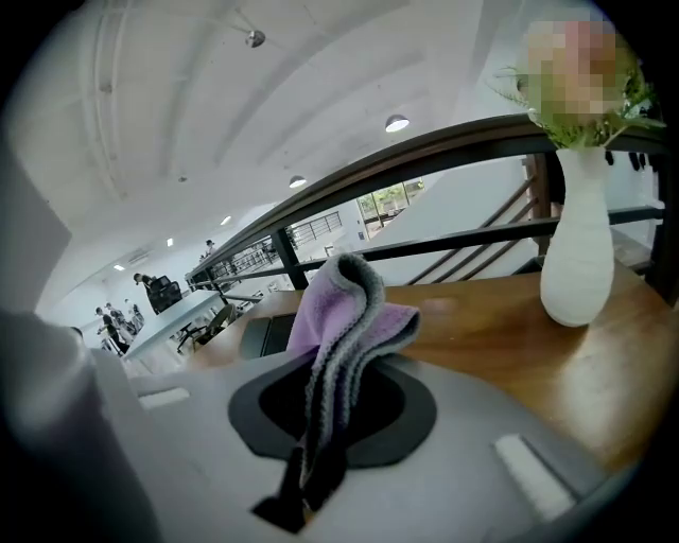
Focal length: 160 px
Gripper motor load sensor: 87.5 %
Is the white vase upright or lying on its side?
Upright
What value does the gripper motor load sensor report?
The gripper motor load sensor reports 87.5 %.
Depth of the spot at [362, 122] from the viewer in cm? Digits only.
353.5
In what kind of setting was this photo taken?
It was taken indoors, in a bright, open space with a high white ceiling and dark railings.
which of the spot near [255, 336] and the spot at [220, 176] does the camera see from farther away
spot at [220, 176]
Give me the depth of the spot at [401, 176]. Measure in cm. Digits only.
33.9
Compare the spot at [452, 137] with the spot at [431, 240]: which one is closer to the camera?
spot at [452, 137]
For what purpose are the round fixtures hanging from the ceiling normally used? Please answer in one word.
Lighting
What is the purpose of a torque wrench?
A torque wrench is used to tighten a fastener to a specified torque.
